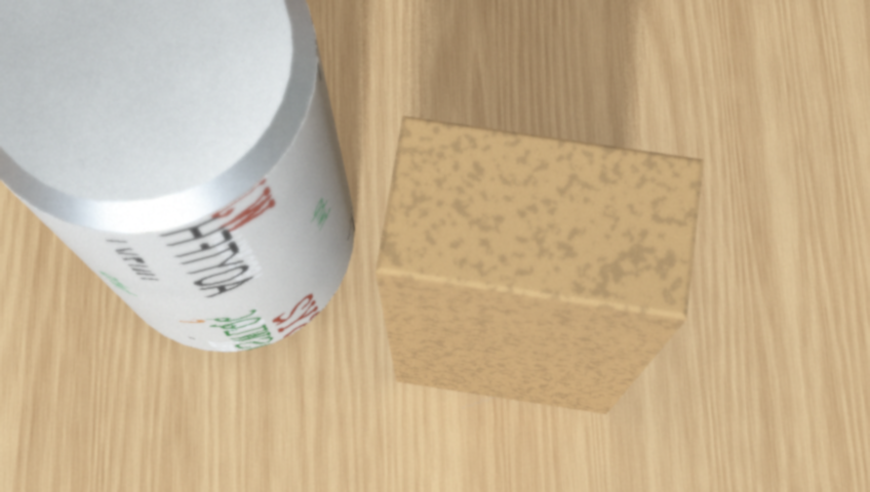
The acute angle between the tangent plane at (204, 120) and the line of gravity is 90°.
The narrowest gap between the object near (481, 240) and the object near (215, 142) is 0.7 inches.
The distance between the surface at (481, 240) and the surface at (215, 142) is 2.0 inches.
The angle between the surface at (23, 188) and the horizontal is 45°.
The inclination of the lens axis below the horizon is 75°.
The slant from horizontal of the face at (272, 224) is 90°.
